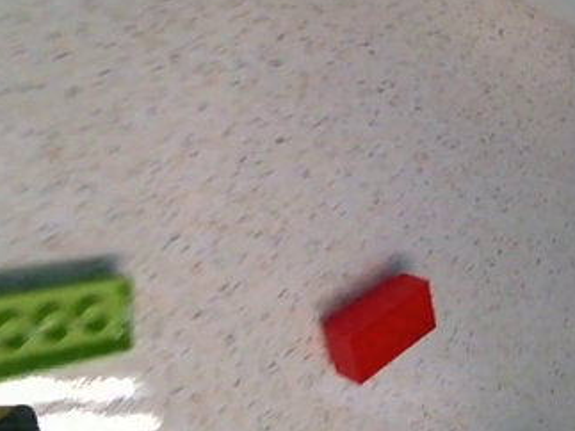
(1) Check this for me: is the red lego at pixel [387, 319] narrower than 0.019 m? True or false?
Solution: False
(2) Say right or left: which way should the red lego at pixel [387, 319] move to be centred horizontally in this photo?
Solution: left
